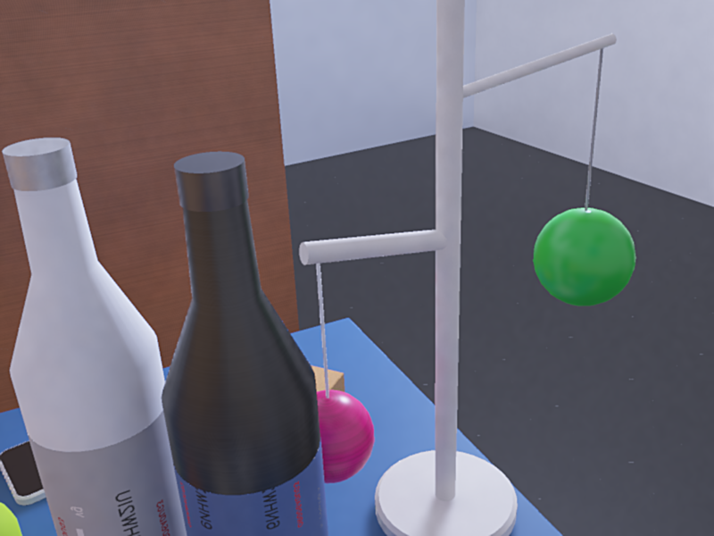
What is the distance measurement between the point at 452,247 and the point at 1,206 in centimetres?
56.3

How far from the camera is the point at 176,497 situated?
0.436m

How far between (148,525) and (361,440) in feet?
0.424

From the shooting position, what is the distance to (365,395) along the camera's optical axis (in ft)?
2.205

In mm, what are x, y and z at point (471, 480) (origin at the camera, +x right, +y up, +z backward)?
(85, -156, -547)

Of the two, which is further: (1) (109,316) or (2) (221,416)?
(1) (109,316)

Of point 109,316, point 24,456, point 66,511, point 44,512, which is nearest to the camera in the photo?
point 109,316

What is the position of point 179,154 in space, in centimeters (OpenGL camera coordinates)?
(-20.4, 13.1, -85.6)

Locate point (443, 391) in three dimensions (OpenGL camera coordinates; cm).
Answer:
(5.7, -8.1, -48.9)

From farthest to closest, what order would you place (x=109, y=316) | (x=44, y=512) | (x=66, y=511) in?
1. (x=44, y=512)
2. (x=66, y=511)
3. (x=109, y=316)

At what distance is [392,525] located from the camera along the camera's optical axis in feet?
1.677

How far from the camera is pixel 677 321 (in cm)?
258.8

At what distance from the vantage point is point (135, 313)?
15.73 inches

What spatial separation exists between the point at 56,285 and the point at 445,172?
21.6 centimetres

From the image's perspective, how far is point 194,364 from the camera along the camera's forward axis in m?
0.337

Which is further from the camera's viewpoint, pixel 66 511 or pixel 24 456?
pixel 24 456

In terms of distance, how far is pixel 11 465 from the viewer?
1.945 feet

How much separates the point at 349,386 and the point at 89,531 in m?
0.313

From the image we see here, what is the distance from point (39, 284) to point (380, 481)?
295 mm

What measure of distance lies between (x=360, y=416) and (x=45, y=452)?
0.575 feet

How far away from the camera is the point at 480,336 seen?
8.378 ft

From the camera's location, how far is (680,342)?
246.3 centimetres

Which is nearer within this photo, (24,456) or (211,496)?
(211,496)
